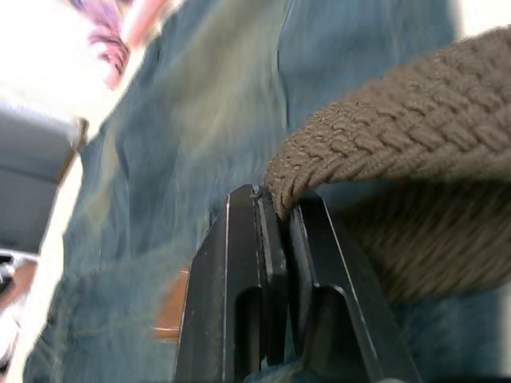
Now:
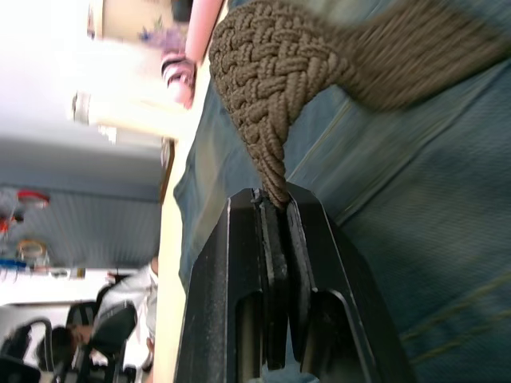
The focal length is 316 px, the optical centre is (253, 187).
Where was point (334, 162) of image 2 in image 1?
hidden
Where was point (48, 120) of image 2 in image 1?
out of view
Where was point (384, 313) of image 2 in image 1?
on the gripper
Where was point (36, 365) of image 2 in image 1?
out of view
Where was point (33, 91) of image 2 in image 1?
out of view
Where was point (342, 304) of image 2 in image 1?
on the gripper
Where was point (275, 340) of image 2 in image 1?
on the gripper
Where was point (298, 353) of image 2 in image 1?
on the gripper
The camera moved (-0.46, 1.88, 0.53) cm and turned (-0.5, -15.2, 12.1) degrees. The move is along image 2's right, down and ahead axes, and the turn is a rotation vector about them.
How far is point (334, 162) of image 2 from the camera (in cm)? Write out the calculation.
In image 1: hidden, so can't triangulate
Depth ≈ 13.0 cm
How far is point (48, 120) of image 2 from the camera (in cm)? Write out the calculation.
In image 1: out of view, so can't triangulate
Depth ≈ 84.7 cm
